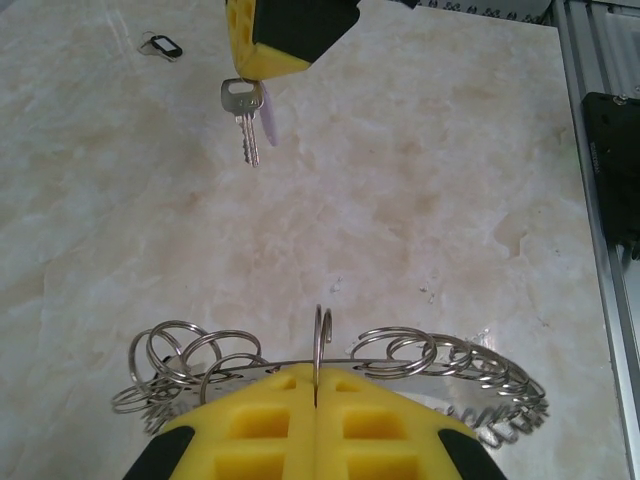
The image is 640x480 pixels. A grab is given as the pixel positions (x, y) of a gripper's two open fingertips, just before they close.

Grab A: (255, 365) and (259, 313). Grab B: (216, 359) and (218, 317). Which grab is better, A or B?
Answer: B

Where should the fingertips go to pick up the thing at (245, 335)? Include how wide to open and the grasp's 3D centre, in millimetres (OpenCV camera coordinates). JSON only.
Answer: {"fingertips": [[195, 364], [251, 303]], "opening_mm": 59, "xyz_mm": [-66, 66, 292]}

